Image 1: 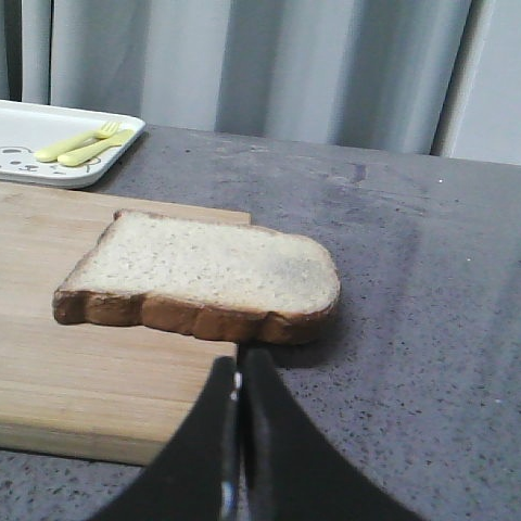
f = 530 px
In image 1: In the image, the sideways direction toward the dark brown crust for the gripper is left.
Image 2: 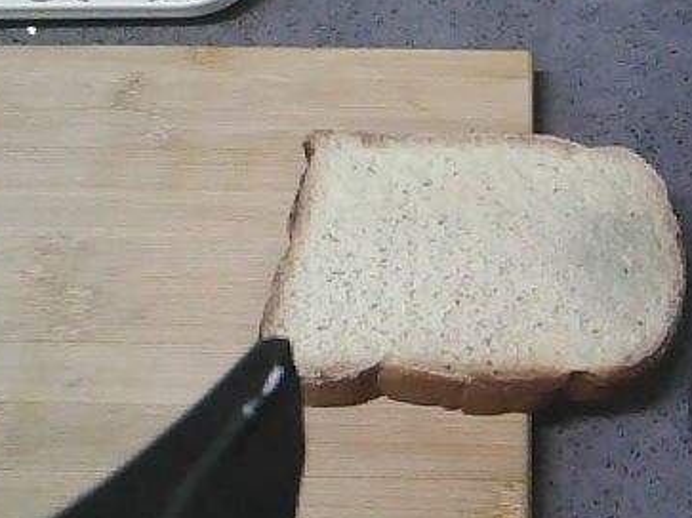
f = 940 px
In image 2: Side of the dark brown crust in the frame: right.
